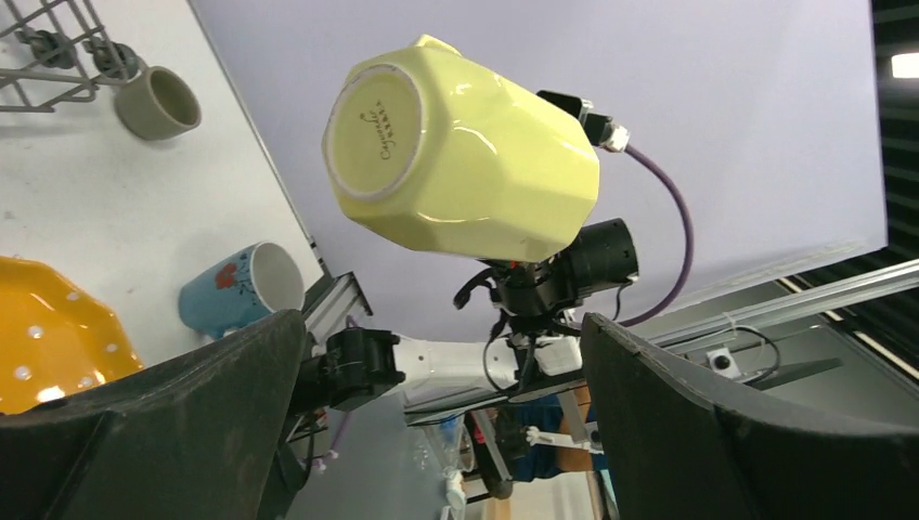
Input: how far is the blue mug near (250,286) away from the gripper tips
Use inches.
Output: 13.3 inches.
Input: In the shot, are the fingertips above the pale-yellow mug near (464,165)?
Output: No.
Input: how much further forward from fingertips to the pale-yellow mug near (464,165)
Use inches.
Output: 1.7 inches.
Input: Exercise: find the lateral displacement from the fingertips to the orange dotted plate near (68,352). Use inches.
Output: Left 10.1 inches.
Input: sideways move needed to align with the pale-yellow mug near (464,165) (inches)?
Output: Right 0.3 inches.
